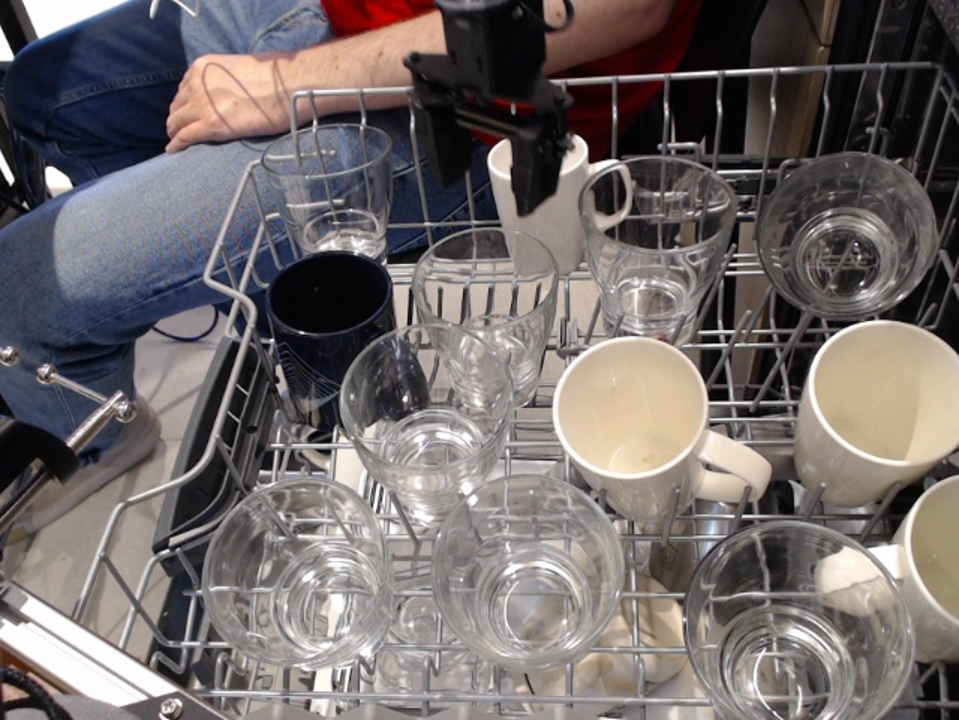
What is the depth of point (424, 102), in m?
0.490
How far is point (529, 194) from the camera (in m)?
0.477
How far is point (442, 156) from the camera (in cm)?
51.2
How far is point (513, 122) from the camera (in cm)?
47.4
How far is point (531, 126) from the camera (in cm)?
45.7
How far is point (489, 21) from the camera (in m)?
0.425
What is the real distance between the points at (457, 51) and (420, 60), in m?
0.048
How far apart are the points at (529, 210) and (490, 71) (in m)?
0.077
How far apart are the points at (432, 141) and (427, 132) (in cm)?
0.5
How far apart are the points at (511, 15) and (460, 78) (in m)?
0.043
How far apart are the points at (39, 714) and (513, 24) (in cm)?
35.3
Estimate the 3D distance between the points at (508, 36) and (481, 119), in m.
0.048
